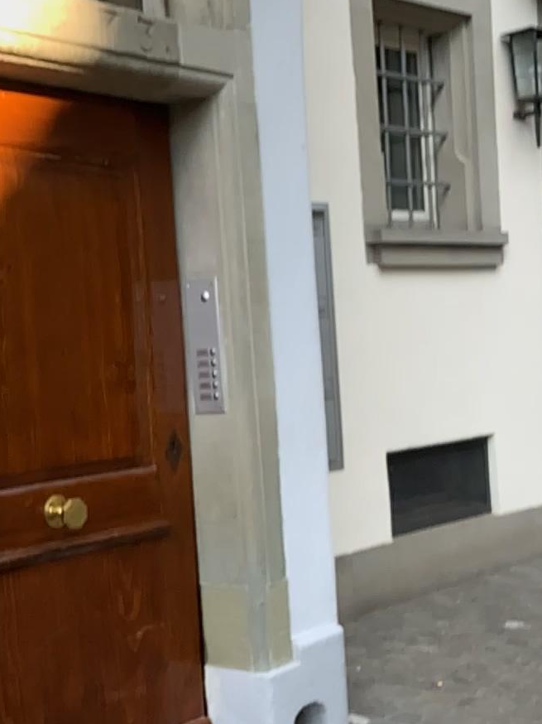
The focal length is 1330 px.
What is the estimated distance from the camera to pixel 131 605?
135 inches

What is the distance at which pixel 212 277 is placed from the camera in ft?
11.5

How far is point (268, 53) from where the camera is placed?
3494mm

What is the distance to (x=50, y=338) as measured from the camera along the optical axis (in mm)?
3244

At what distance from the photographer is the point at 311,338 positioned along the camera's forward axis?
3.83 meters

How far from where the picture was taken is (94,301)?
3.36 metres

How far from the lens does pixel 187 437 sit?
354cm

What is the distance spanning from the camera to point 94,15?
309 centimetres
